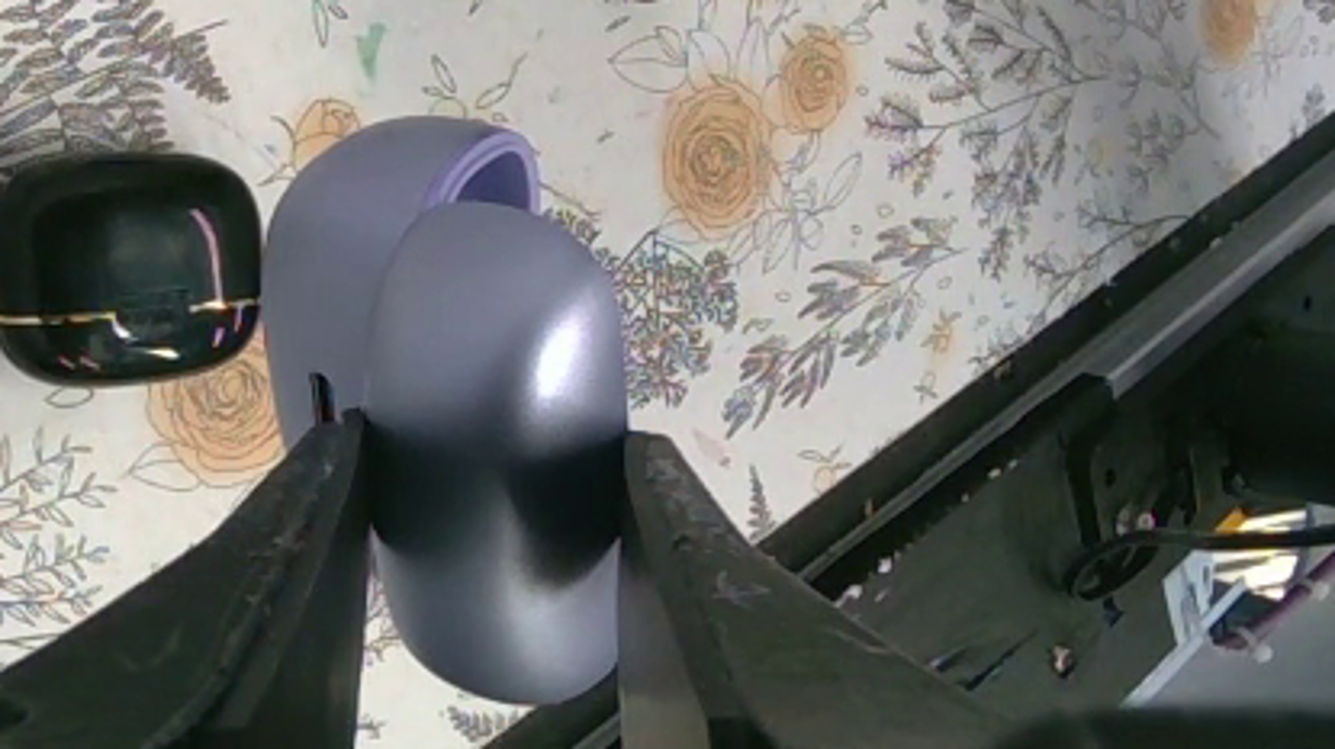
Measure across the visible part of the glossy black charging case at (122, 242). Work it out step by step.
Real span ~ 4.4 cm
Opposite edges: (122, 152), (122, 384)
Span in the image = 384 - 152 = 232 px
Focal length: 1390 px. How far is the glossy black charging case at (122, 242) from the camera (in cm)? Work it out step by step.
Depth = focal length * real span / span in the image = 1390 * 4.4 / 232 = 26.4 cm
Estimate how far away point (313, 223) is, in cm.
15.8
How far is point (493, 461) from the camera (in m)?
0.14
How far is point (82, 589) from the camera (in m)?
0.28
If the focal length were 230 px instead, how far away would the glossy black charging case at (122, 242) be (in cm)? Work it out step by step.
Depth = focal length * real span / span in the image = 230 * 4.4 / 232 = 4.4 cm
